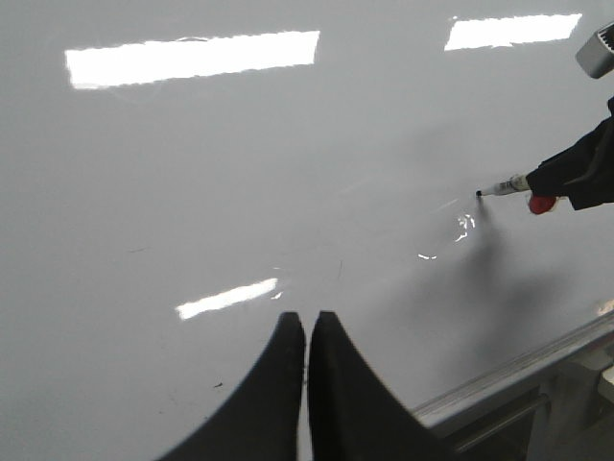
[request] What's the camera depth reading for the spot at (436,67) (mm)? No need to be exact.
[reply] 501 millimeters.
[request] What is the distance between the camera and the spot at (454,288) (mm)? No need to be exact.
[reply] 443 millimeters.
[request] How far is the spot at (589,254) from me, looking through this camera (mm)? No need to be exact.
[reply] 528 millimeters.
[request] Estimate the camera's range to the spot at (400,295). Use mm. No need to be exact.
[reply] 418 millimeters.
